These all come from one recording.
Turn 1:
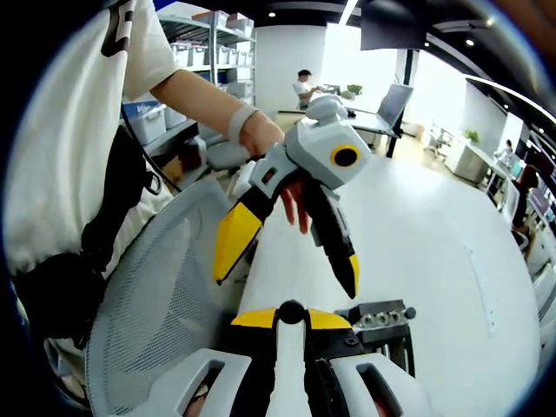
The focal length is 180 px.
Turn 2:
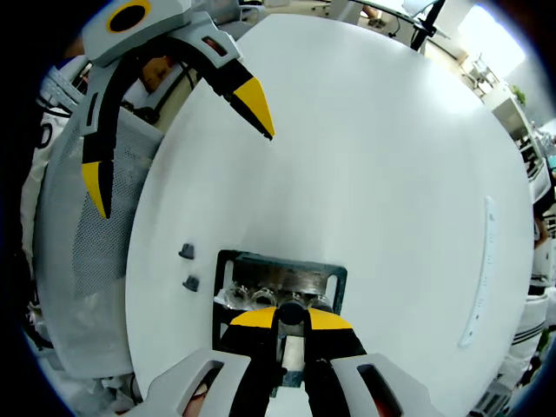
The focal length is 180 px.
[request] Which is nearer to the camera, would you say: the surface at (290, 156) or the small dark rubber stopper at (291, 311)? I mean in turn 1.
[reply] the small dark rubber stopper at (291, 311)
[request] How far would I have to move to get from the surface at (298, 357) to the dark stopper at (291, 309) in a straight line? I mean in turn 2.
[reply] I'd say 83 millimeters.
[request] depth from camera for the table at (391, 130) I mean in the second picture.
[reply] The depth is 209 millimeters.
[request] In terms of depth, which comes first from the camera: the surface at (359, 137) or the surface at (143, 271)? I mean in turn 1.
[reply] Going with the surface at (359, 137).
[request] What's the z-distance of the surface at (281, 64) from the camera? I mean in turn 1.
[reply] About 3022 millimeters.
